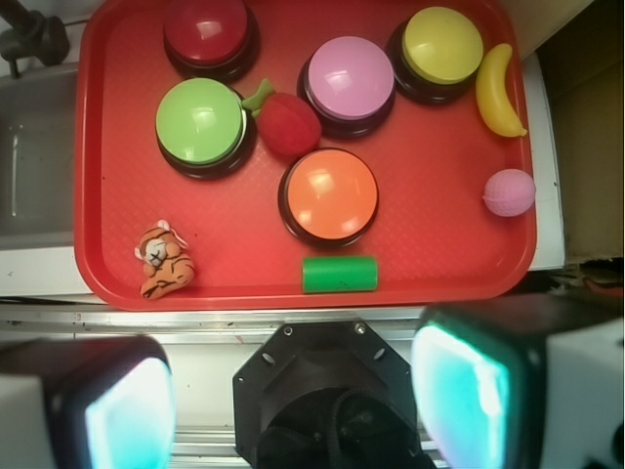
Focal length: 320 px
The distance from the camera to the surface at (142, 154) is 0.298 m.
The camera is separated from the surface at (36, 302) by 0.301 m.
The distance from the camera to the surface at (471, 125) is 0.308 m.
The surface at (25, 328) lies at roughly 0.298 m from the camera.
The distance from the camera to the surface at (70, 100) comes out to 0.308 m.
